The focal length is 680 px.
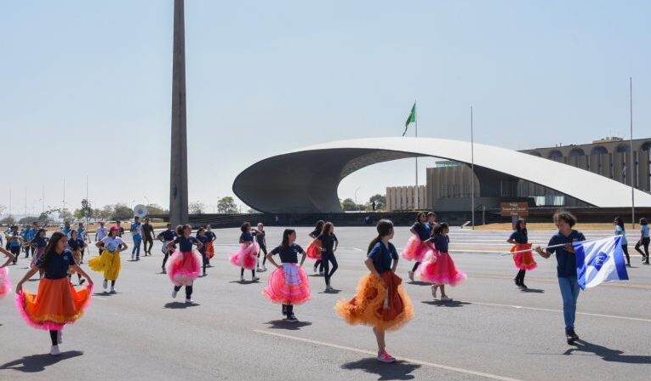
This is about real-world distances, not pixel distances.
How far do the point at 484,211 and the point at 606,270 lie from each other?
1873 inches

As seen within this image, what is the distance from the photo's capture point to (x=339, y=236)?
45.4 m

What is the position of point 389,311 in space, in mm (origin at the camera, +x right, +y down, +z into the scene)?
(723, 1374, 7730)

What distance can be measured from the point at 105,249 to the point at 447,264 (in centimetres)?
833

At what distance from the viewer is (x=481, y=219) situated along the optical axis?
55617mm

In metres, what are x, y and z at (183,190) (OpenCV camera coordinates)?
(-8.91, -0.03, 42.79)

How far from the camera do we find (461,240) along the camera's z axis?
129 feet

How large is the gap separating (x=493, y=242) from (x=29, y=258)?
78.0ft

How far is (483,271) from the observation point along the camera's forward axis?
20091 millimetres

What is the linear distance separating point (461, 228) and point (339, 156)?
106 feet

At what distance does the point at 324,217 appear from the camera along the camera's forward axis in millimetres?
69688

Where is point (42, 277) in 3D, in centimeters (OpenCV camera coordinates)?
(-389, 120, 938)

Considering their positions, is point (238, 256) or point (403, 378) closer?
point (403, 378)

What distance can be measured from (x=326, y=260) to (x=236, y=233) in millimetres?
39384

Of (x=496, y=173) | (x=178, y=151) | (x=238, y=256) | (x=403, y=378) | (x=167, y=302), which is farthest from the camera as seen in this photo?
(x=496, y=173)

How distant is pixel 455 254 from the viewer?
29.6m

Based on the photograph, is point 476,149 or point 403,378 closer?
point 403,378

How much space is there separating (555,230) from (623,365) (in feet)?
117

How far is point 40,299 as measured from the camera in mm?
8862

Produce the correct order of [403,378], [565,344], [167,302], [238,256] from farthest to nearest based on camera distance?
[238,256] → [167,302] → [565,344] → [403,378]

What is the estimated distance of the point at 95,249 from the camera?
128 feet

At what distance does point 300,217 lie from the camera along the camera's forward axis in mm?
74002

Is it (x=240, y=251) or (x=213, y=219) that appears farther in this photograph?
(x=213, y=219)
